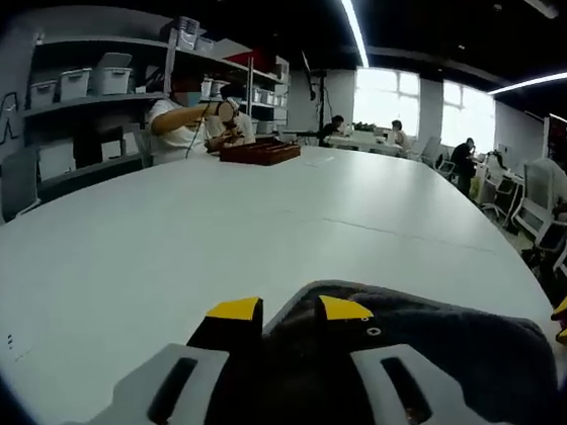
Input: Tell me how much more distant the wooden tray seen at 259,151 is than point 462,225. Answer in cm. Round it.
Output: The front-to-back separation from point 462,225 back to the wooden tray seen at 259,151 is 49cm.
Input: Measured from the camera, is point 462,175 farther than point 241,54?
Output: nope
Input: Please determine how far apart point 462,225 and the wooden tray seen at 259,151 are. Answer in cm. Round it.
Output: The distance from point 462,225 to the wooden tray seen at 259,151 is 75cm.
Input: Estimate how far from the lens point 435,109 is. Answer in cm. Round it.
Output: Seen from the camera, point 435,109 lies at a depth of 404cm.
